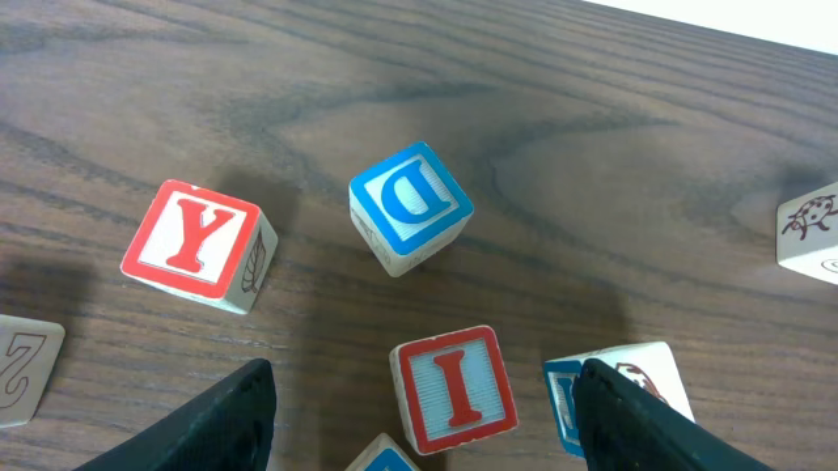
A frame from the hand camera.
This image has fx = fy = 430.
The sideways and vertical offset from the gripper's axis to the white block @ (807,215) is 6 in to the right and 0 in up.
